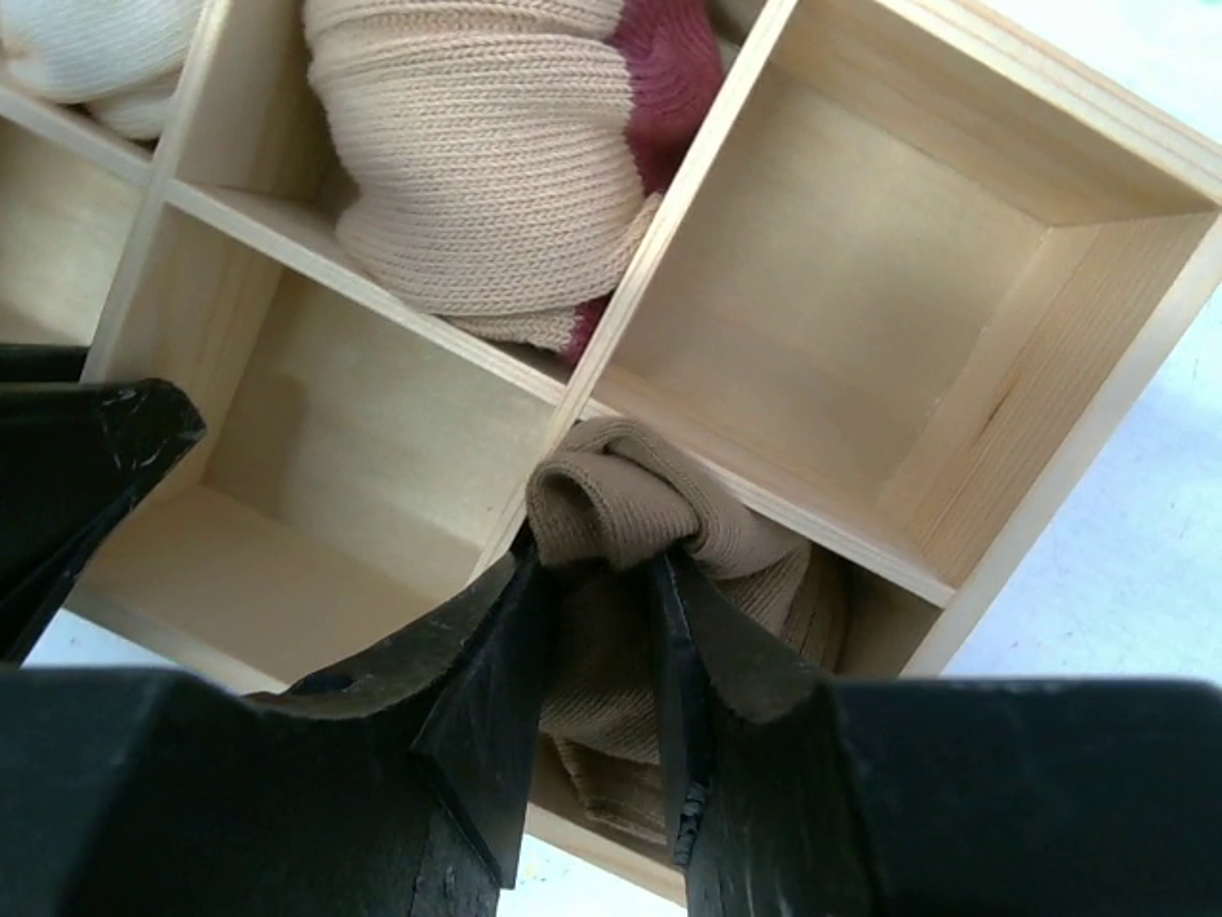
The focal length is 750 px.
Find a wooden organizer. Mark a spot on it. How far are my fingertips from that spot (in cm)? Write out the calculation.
Where the fingertips would meet: pixel (599, 548), depth ≈ 14.9 cm
Wooden organizer: pixel (930, 247), depth ≈ 15.5 cm
Forward = object depth − fingertip depth = 15.5 − 14.9 = 0.6 cm
Right of the fingertips ≈ 6.8 cm
Down from the fingertips ≈ -6.1 cm
Distance = √(forward² + right² + down²) = √(0.6² + 6.8² + (-6.1)²) = 9.2 cm
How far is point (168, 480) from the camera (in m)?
0.165
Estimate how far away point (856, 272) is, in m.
0.157
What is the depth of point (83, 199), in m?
0.162
